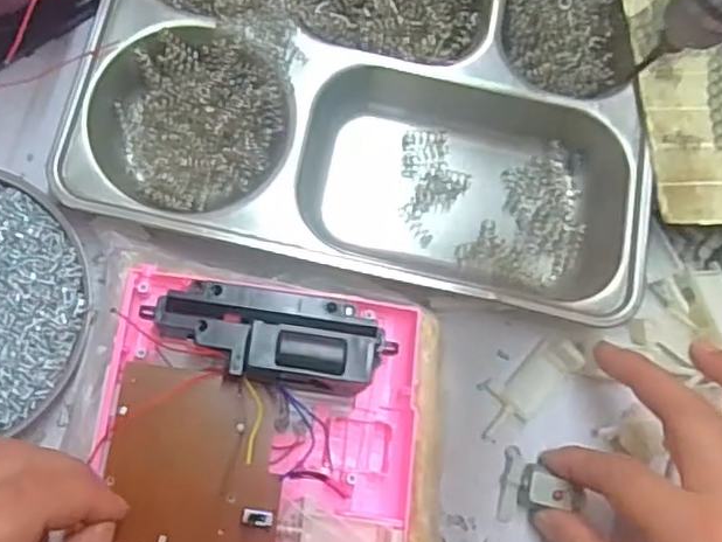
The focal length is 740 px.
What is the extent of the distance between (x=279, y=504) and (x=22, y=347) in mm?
135

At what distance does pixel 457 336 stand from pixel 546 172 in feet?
0.330

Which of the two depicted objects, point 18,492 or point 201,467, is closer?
point 18,492

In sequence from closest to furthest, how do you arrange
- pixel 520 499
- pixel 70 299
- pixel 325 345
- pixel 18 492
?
pixel 18 492, pixel 325 345, pixel 70 299, pixel 520 499

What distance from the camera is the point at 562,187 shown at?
399 mm

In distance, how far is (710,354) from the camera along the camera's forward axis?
35.0 cm

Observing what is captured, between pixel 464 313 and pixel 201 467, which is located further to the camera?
pixel 464 313

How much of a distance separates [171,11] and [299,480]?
237mm

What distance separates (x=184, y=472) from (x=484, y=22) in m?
0.266

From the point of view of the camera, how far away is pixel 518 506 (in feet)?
1.212

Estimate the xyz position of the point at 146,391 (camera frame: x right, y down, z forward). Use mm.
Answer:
(-93, 52, 318)

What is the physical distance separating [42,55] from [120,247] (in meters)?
0.129

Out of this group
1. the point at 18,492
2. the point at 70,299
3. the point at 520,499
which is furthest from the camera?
the point at 520,499

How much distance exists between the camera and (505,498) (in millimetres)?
370

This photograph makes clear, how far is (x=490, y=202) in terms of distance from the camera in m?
0.399

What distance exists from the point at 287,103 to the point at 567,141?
15.1 cm

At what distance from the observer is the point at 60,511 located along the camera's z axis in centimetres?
24.5

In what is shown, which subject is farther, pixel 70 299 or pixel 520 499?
pixel 520 499

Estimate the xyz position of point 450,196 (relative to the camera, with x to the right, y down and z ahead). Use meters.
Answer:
(0.046, -0.040, 0.397)

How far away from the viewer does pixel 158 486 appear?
0.309 m

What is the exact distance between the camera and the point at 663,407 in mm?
334

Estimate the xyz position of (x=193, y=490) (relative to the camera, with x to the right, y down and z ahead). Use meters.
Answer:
(-0.070, 0.091, 0.310)

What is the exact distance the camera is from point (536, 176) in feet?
1.316
